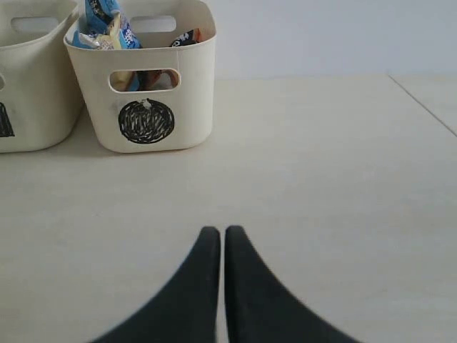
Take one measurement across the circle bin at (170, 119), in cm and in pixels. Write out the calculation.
Real size ≈ 15.8 cm
Edge pixels: (77, 76), (213, 76)
Apparent size = 213 − 77 = 136 px
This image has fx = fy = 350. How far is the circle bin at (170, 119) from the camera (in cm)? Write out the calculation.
Depth = focal length × real size ÷ apparent size = 350 × 15.8 ÷ 136 = 40.7 cm
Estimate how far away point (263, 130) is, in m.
0.517
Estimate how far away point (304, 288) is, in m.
0.303
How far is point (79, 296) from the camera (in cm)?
29.8
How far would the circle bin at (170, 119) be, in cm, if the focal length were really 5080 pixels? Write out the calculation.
Depth = focal length × real size ÷ apparent size = 5080 × 15.8 ÷ 136 = 590.2 cm
